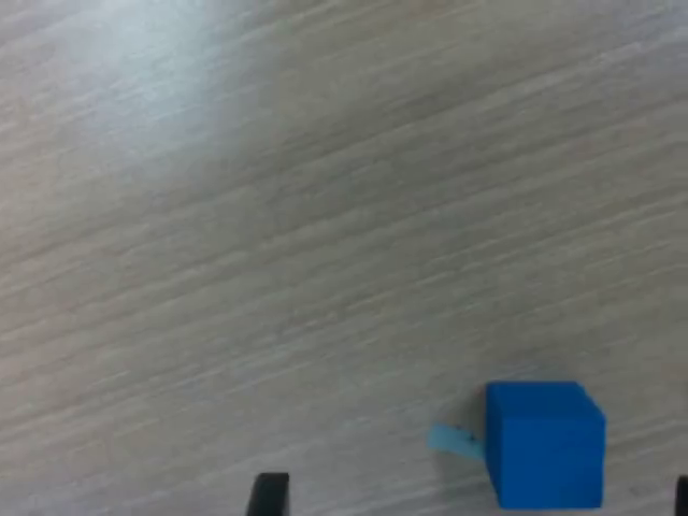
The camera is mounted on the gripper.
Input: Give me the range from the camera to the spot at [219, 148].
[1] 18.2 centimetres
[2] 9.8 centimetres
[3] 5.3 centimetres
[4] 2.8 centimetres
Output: [1] 18.2 centimetres
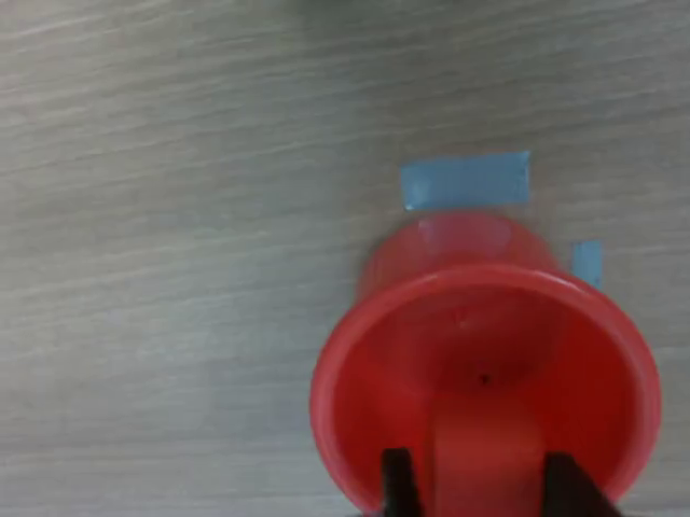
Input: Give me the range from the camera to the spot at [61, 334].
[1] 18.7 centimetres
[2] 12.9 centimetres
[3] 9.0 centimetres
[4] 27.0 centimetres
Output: [4] 27.0 centimetres
